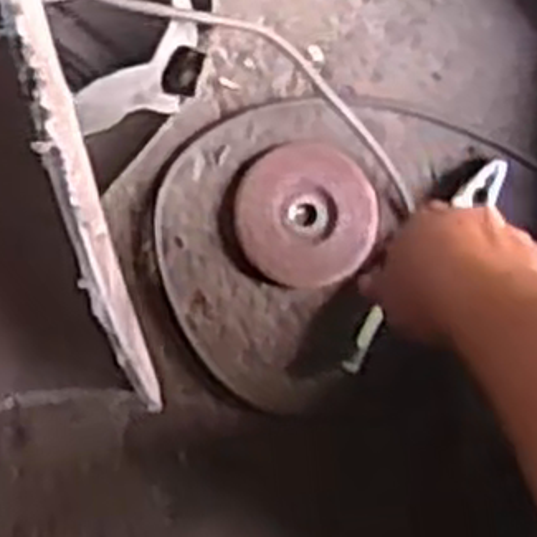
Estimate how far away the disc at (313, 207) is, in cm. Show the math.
Endpoints: (304, 140), (304, 292)
True span: about 10.2 cm
Span in pixels = 292 - 140 = 152 px
Focal length: about 1220 px
Depth = focal length * true span / span in pixels = 1220 * 10.2 / 152 = 81.9 cm
